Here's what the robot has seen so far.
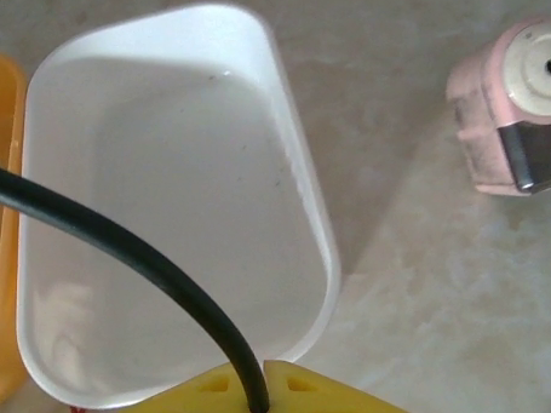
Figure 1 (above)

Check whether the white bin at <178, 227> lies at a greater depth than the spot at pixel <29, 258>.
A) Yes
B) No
A)
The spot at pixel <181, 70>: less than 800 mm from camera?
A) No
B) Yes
B)
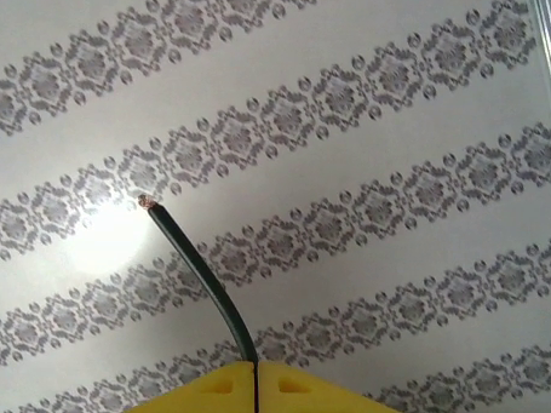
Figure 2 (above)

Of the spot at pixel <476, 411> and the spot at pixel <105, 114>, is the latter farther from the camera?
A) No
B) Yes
A)
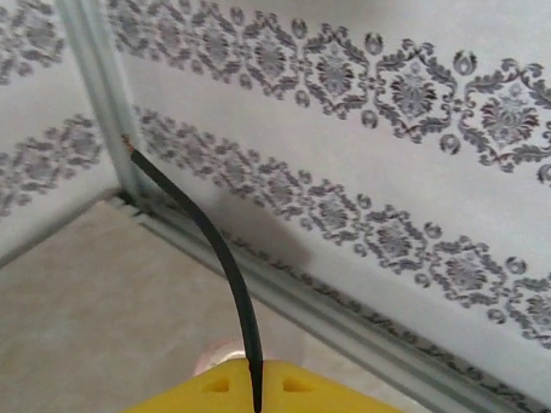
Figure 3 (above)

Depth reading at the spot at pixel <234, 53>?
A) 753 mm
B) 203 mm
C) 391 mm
C)
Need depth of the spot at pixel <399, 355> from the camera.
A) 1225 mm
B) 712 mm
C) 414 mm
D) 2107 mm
C)
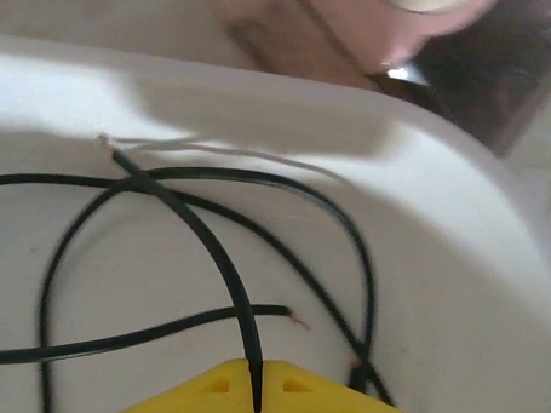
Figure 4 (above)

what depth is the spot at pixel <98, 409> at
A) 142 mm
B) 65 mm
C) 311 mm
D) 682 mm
A)
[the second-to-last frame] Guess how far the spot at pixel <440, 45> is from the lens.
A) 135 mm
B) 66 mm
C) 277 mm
C)
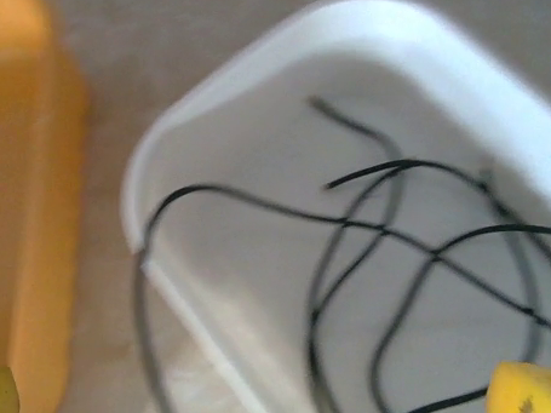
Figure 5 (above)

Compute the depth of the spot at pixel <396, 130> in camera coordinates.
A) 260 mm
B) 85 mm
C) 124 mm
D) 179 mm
A)
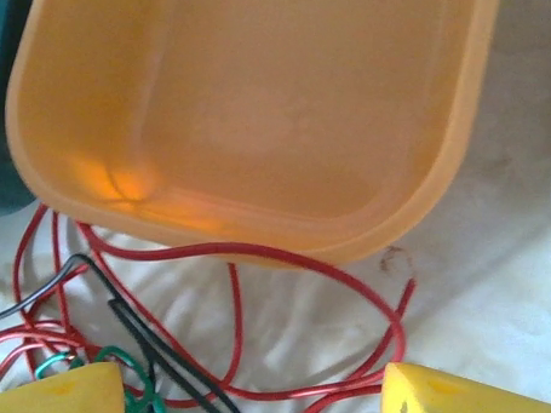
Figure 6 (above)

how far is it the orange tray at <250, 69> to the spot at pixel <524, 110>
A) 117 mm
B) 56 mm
A)
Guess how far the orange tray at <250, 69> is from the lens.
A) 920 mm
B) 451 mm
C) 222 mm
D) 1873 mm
C)
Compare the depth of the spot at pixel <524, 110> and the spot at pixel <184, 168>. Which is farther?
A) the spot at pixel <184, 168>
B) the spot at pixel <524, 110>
A)
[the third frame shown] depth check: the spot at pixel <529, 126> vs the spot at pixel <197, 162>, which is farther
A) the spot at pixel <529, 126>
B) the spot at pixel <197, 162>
B)
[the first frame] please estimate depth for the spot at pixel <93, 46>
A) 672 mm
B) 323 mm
B)
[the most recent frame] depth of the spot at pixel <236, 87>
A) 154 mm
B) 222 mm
B)
